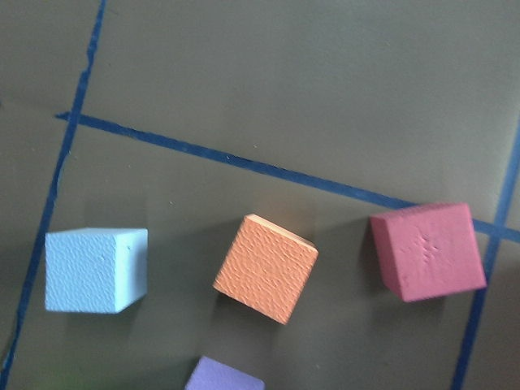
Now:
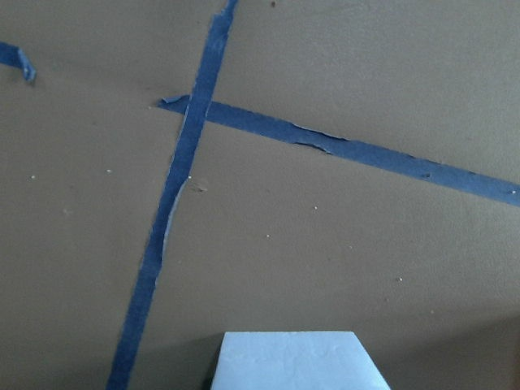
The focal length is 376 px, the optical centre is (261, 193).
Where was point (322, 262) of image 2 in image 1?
[132, 193]
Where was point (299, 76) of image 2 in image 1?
[122, 101]
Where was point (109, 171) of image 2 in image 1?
[33, 149]
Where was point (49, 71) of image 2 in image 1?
[6, 101]
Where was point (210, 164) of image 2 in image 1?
[80, 145]
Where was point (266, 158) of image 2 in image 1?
[106, 141]
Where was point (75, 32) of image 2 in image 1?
[17, 82]
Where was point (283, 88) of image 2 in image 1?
[114, 106]
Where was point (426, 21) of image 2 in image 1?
[185, 71]
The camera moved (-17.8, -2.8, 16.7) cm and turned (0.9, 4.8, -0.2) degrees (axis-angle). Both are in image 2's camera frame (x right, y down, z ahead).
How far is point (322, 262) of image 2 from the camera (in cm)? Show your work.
Same point in image 1: (132, 193)
Lens distortion: small
Corrected for the turn = (132, 193) rotated by (-0.9, -4.8, 0.2) degrees = (96, 198)
Disparity in x = 96 − 322 = -226 px
Pixels from centre = 96 − 261 = -165 px
Depth = (focal length × move right − pixels from centre × move ahead) ÷ disparity = (376 × (-17.8) − (-165) × 16.7) ÷ (-226) = (-6692.8 − (-2755.5)) ÷ (-226) = -3937.3 ÷ (-226) = 17.4 cm
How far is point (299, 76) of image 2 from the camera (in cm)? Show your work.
Same point in image 1: (122, 101)
Lens distortion: small
Corrected for the turn = (122, 101) rotated by (-0.9, -4.8, 0.2) degrees = (86, 104)
Disparity in x = 86 − 299 = -213 px
Pixels from centre = 86 − 261 = -175 px
Depth = (focal length × move right − pixels from centre × move ahead) ÷ disparity = (376 × (-17.8) − (-175) × 16.7) ÷ (-213) = (-6692.8 − (-2922.5)) ÷ (-213) = -3770.3 ÷ (-213) = 17.7 cm
